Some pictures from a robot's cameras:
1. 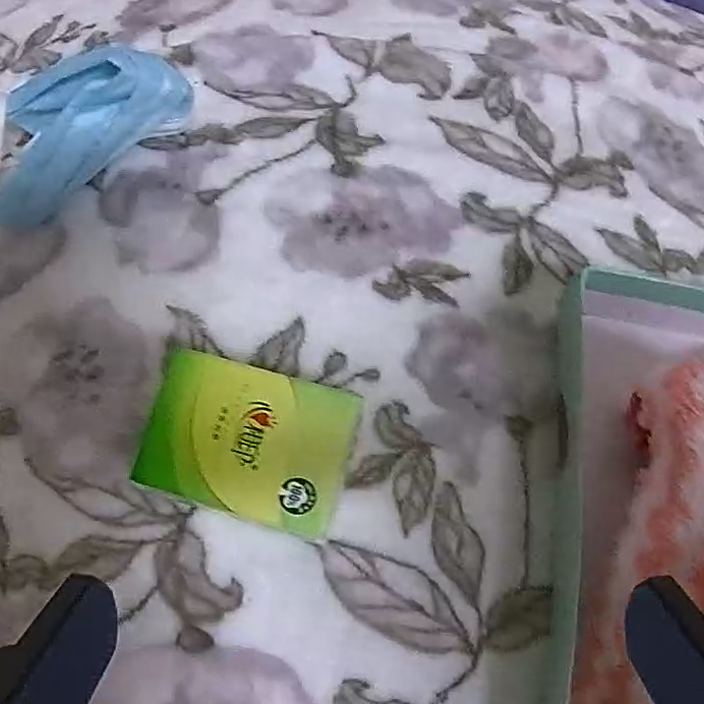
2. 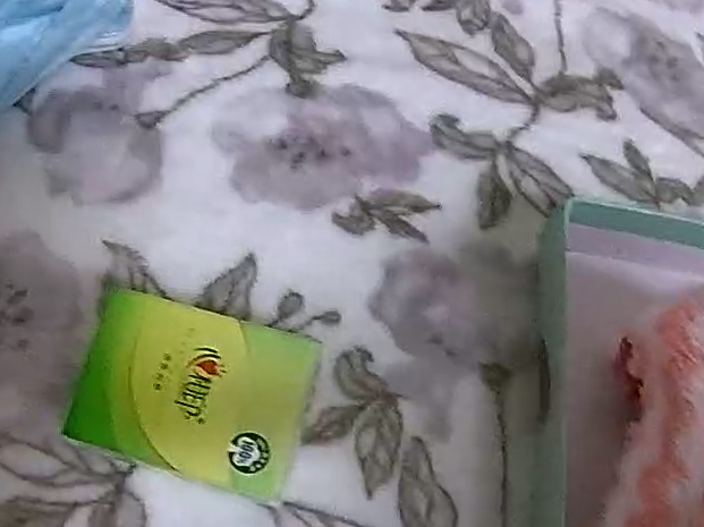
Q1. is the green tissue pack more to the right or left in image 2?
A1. Left.

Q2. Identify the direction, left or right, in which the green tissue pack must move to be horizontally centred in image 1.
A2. Right.

